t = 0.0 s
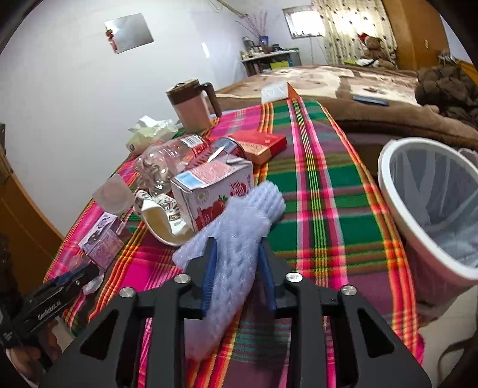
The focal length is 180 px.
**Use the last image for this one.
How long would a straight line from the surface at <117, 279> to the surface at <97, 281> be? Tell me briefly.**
Roughly 3.8cm.

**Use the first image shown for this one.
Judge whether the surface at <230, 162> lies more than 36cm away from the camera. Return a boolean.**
false

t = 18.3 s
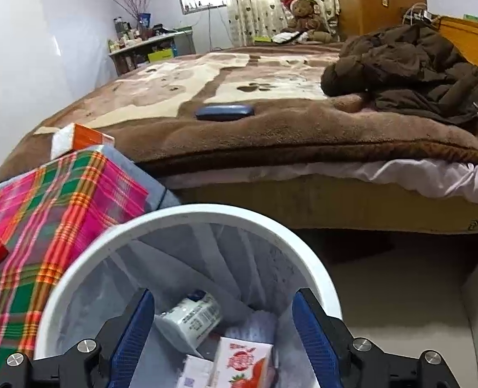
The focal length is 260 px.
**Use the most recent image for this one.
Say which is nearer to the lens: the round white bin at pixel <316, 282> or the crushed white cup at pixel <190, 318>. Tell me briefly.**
That would be the round white bin.

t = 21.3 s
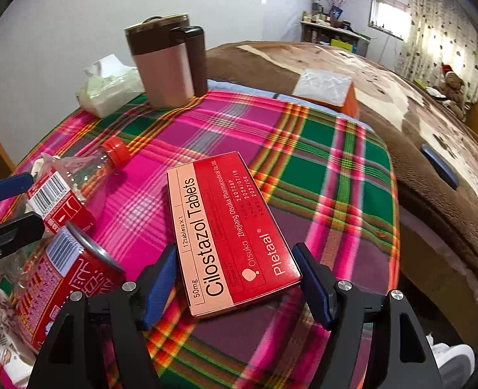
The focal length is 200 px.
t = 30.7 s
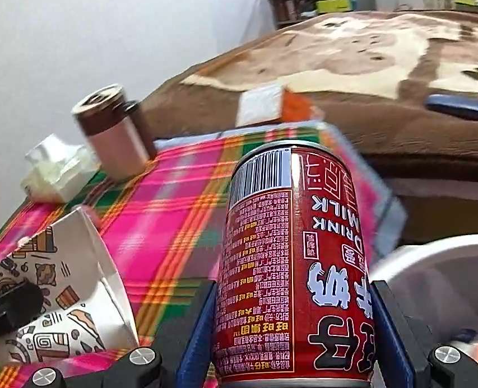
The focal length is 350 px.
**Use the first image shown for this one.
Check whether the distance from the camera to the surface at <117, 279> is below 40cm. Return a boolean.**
true

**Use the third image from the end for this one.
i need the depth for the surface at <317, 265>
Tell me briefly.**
The camera is 17.9cm from the surface at <317, 265>.

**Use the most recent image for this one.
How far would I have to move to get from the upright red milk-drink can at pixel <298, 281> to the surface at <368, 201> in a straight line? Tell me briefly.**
approx 40.9cm

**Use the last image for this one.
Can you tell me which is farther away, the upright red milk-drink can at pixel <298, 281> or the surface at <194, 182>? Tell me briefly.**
The surface at <194, 182> is farther.

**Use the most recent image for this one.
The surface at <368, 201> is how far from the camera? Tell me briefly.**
Its depth is about 46.3cm.

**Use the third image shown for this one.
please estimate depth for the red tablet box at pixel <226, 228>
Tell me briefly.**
The camera is 11.1cm from the red tablet box at pixel <226, 228>.

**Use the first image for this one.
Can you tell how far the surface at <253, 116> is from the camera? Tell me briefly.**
Roughly 39.6cm.

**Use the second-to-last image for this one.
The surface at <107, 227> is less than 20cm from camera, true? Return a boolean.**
true

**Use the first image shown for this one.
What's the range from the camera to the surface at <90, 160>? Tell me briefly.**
Roughly 97.2cm from the viewpoint.

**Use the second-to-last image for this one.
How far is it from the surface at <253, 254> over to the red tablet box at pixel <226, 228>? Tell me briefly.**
I'd say 2.2cm.

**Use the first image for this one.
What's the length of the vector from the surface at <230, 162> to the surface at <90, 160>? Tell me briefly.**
About 129.1cm.

